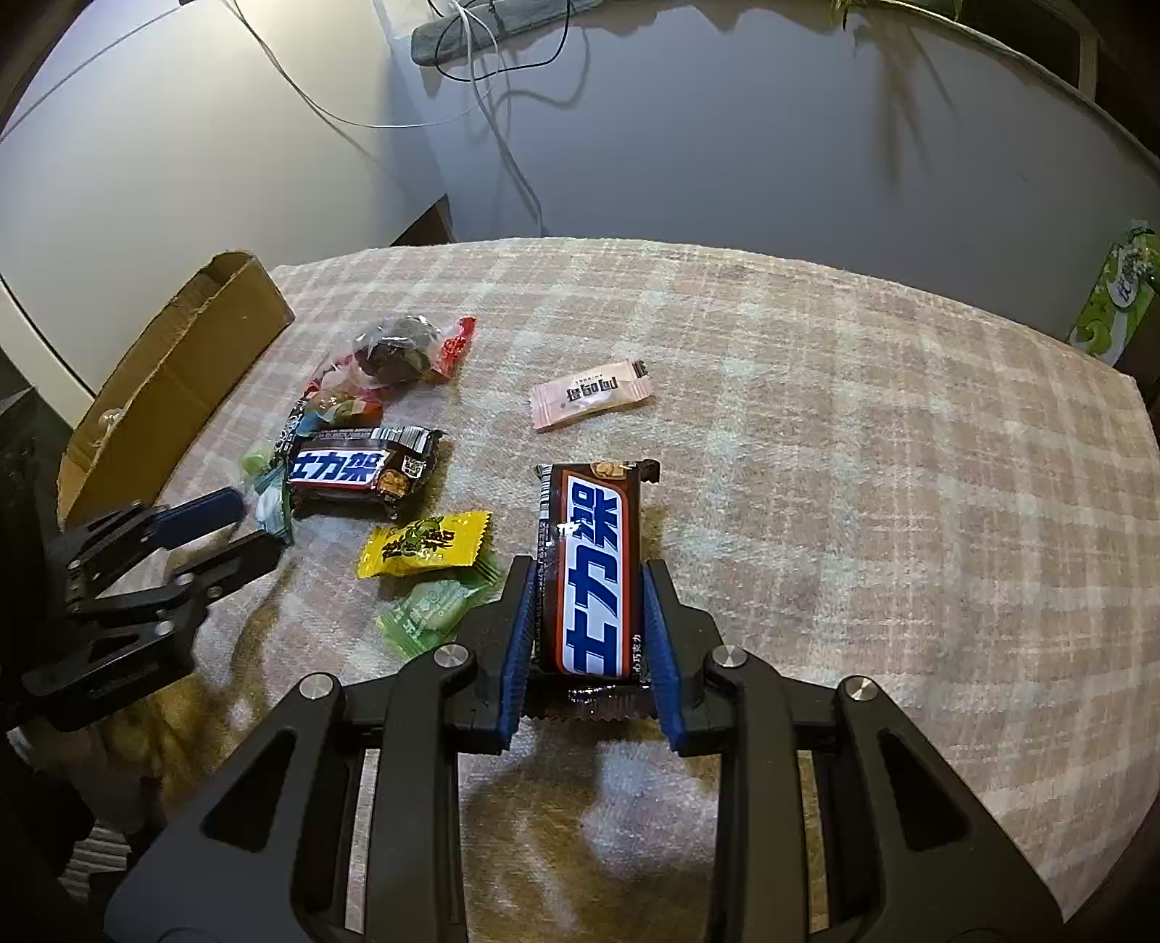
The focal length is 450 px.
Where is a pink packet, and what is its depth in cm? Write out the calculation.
Location: (614, 384)
Opposite edges: (532, 408), (647, 375)
Span in the image = √((647 - 532)² + (408 - 375)²) = 120 px
Physical span ≈ 4.8 cm
Distance from the camera = focal length × physical span / span in the image = 450 × 4.8 / 120 = 18.0 cm
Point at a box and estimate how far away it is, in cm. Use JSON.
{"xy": [211, 332], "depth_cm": 21.8}
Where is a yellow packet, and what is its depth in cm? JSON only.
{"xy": [433, 542], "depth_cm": 14.6}
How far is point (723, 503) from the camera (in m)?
0.145
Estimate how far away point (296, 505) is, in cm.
17.5
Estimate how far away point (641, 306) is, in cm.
20.4
